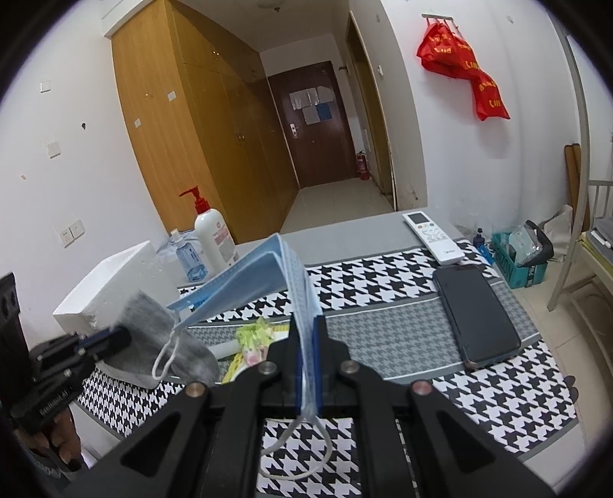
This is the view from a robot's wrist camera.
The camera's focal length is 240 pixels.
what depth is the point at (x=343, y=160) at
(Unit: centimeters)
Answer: 357.5 centimetres
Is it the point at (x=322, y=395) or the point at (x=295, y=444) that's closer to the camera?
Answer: The point at (x=322, y=395)
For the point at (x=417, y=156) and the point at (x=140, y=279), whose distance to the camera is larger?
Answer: The point at (x=417, y=156)
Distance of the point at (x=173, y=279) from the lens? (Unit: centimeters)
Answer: 54.9 centimetres
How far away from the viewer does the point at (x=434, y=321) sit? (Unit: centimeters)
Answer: 25.2 centimetres
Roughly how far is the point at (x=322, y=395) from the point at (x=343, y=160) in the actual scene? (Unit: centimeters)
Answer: 393.8 centimetres
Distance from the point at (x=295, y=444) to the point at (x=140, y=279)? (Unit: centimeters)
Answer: 29.7 centimetres
